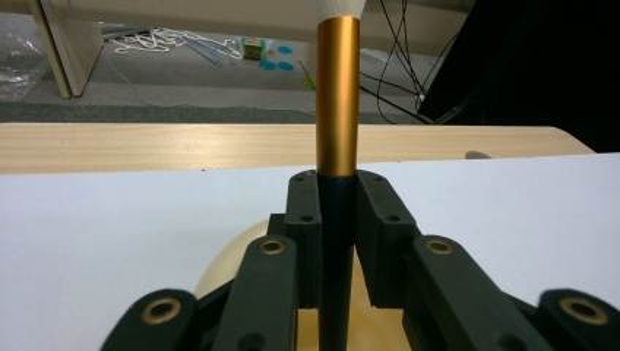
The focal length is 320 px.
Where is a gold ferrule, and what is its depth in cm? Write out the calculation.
Position in the image: (338, 29)
Opposite edges: (316, 96), (357, 96)
Size in pixels = 357 - 316 = 41 px
True size: about 1.1 cm
Depth = focal length * true size / size in pixels = 320 * 1.1 / 41 = 8.6 cm
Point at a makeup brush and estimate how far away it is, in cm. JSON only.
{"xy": [338, 59], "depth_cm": 8.4}
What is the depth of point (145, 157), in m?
0.309
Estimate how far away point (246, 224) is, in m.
0.247
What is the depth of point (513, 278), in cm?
26.4
